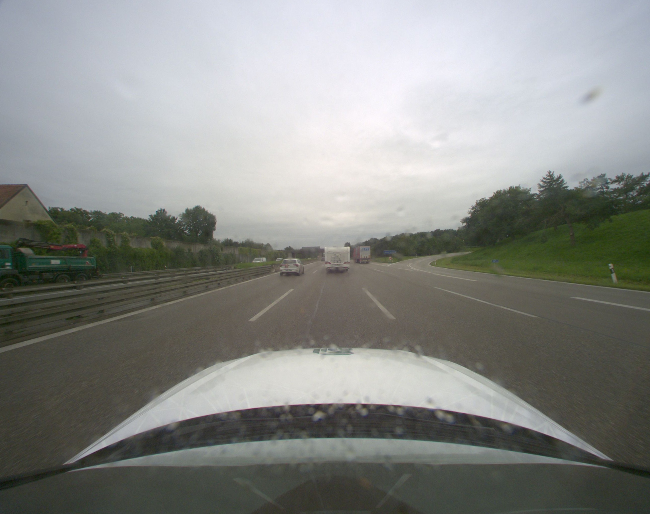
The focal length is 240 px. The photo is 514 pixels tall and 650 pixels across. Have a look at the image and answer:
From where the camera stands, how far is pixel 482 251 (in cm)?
5196

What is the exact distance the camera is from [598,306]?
6908mm

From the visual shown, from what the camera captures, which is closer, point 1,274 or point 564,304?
point 564,304

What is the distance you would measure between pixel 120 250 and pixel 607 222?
63.2 meters

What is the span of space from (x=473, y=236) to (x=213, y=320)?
60.4m

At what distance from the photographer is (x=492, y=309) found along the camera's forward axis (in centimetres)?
682

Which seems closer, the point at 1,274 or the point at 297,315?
the point at 297,315

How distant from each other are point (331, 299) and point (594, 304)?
8.06m

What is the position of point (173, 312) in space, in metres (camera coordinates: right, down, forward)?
(-4.51, 1.62, 7.04)

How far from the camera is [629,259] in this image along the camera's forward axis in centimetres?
1925

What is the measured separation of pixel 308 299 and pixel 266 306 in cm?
173

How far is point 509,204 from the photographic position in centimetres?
4561

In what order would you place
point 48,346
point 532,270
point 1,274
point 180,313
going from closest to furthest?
point 48,346
point 180,313
point 1,274
point 532,270

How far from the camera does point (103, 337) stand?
480 cm

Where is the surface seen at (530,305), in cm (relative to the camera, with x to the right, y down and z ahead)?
(599, 147, 725)

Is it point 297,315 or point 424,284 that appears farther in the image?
point 424,284

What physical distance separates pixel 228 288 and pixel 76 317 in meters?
6.07

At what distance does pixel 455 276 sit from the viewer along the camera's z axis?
1786 centimetres

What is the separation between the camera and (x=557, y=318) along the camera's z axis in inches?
223

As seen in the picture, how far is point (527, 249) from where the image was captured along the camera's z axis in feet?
114

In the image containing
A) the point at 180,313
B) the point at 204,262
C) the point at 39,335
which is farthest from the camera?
the point at 204,262

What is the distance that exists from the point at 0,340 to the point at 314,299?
7257mm

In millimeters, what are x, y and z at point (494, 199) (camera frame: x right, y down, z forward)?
(33235, -11157, 48878)
